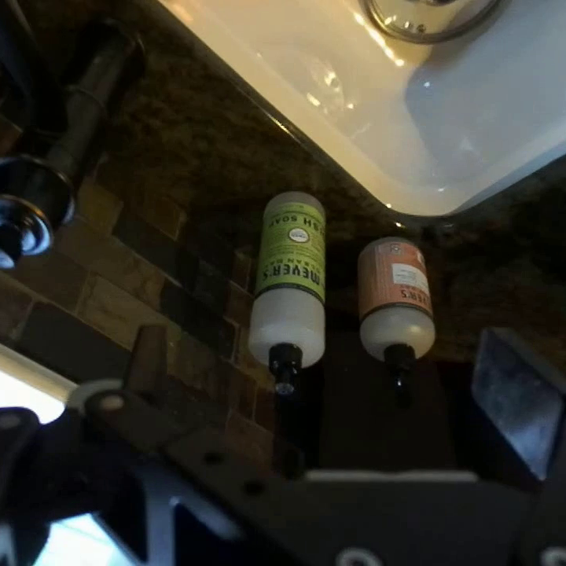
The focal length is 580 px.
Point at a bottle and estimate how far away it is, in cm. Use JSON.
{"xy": [288, 309], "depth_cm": 46.4}
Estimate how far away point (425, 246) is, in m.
0.603
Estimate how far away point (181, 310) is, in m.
0.534
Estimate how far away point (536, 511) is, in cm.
7.7
